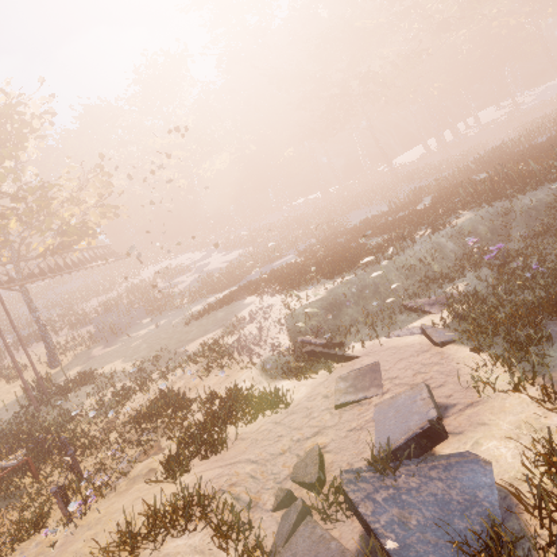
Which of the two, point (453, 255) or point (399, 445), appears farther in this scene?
point (453, 255)

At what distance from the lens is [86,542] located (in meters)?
7.59

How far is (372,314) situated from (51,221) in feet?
80.7

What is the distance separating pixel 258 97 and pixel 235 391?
53.0 metres

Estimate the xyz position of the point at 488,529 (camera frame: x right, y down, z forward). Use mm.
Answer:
(1968, 2370, 4552)

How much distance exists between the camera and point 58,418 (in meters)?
15.7

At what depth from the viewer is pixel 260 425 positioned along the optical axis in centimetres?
997

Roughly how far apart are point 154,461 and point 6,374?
26800 millimetres

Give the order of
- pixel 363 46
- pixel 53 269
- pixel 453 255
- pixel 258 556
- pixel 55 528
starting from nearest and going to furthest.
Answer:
pixel 258 556 < pixel 55 528 < pixel 453 255 < pixel 53 269 < pixel 363 46

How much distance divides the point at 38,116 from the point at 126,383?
2460 centimetres

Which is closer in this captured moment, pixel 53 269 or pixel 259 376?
pixel 259 376

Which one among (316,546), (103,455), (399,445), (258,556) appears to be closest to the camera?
(316,546)

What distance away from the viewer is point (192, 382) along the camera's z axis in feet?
49.0

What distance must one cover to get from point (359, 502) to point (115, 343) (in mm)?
27943

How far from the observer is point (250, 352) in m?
13.4

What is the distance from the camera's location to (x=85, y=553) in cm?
727

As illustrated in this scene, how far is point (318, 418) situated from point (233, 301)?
15.2m

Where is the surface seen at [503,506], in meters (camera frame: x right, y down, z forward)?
(2.46, 2.51, 5.30)

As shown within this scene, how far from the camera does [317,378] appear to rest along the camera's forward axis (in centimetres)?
1115

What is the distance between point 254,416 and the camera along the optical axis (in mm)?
10485

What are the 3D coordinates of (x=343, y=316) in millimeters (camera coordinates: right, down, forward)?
(2042, 1188, 14650)

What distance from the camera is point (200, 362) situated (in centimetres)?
1548
